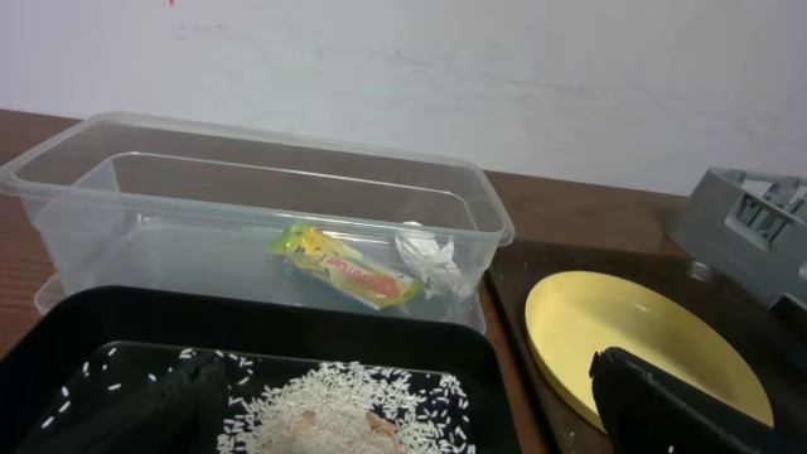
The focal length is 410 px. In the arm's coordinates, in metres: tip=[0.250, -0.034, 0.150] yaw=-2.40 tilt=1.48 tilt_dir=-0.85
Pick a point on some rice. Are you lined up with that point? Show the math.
Rice: at (341, 397)
Going straight down, the gripper lands: below the image
Error right in the image ≈ -0.008 m
Error up in the image ≈ 0.102 m
Image right, in the arm's axes = (cos(yaw), sin(yaw)) = (cos(-2.40), sin(-2.40)) = (-0.737, -0.675)
Image up, in the arm's axes = (-sin(yaw), cos(yaw)) = (0.675, -0.737)
Move = error right × image right + error up × image up = -0.008 × (-0.737, -0.675) + 0.102 × (0.675, -0.737) = (0.075, -0.070) m
Goal = tip + move = (0.250, -0.034) + (0.075, -0.070) = (0.325, -0.104) m
Length of the move = √(0.075² + (-0.070)²) = 0.103 m
Lined up (within 0.02 m)? 0.103 ≥ 0.02, so no
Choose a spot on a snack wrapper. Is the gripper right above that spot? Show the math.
Snack wrapper: at (347, 264)
Going straight down, the gripper lands: below the image
Error right in the image ≈ -0.020 m
Error up in the image ≈ 0.158 m
Image right, in the arm's axes = (cos(yaw), sin(yaw)) = (cos(-2.40), sin(-2.40)) = (-0.737, -0.675)
Image up, in the arm's axes = (-sin(yaw), cos(yaw)) = (0.675, -0.737)
Move = error right × image right + error up × image up = -0.020 × (-0.737, -0.675) + 0.158 × (0.675, -0.737) = (0.121, -0.103) m
Goal = tip + move = (0.250, -0.034) + (0.121, -0.103) = (0.371, -0.137) m
Length of the move = √(0.121² + (-0.103)²) = 0.159 m
Lined up (within 0.02 m)? 0.159 ≥ 0.02, so no
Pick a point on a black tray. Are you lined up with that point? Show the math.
Black tray: at (252, 314)
Going straight down, the gripper lands: below the image
Error right in the image ≈ -0.074 m
Error up in the image ≈ 0.133 m
Image right, in the arm's axes = (cos(yaw), sin(yaw)) = (cos(-2.40), sin(-2.40)) = (-0.737, -0.675)
Image up, in the arm's axes = (-sin(yaw), cos(yaw)) = (0.675, -0.737)
Move = error right × image right + error up × image up = -0.074 × (-0.737, -0.675) + 0.133 × (0.675, -0.737) = (0.144, -0.048) m
Goal = tip + move = (0.250, -0.034) + (0.144, -0.048) = (0.394, -0.082) m
Length of the move = √(0.144² + (-0.048)²) = 0.152 m
Lined up (within 0.02 m)? 0.152 ≥ 0.02, so no
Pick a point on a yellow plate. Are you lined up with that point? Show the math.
Yellow plate: at (632, 329)
Going straight down, the gripper lands: below the image
Error right in the image ≈ 0.242 m
Error up in the image ≈ 0.204 m
Image right, in the arm's axes = (cos(yaw), sin(yaw)) = (cos(-2.40), sin(-2.40)) = (-0.737, -0.675)
Image up, in the arm's axes = (-sin(yaw), cos(yaw)) = (0.675, -0.737)
Move = error right × image right + error up × image up = 0.242 × (-0.737, -0.675) + 0.204 × (0.675, -0.737) = (-0.041, -0.314) m
Goal = tip + move = (0.250, -0.034) + (-0.041, -0.314) = (0.209, -0.348) m
Length of the move = √((-0.041)² + (-0.314)²) = 0.317 m
Lined up (within 0.02 m)? 0.317 ≥ 0.02, so no
